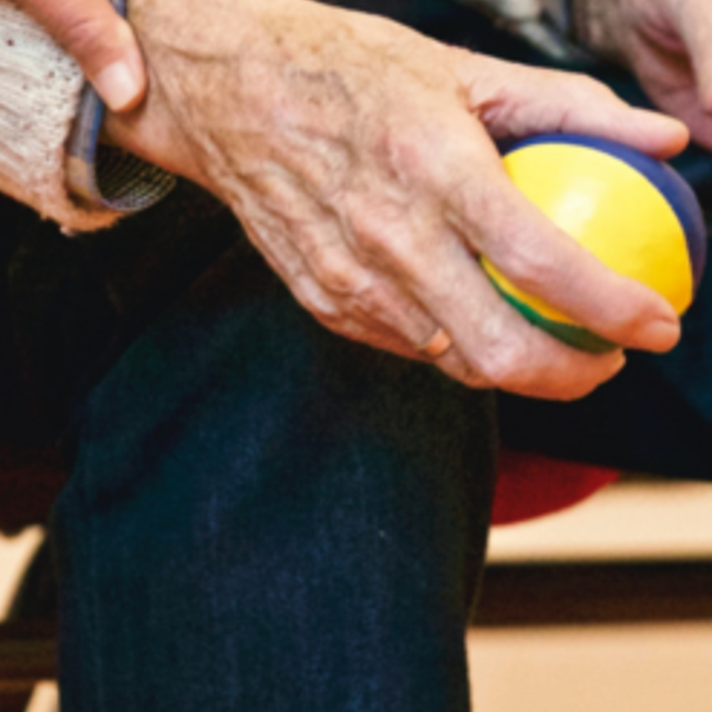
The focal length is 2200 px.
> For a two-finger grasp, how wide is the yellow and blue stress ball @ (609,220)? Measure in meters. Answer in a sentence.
A gripper closing on the yellow and blue stress ball @ (609,220) needs an opening of about 0.06 m.
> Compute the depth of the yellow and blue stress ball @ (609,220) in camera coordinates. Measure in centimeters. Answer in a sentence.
From where the picture was taken, the yellow and blue stress ball @ (609,220) is about 59 cm away.
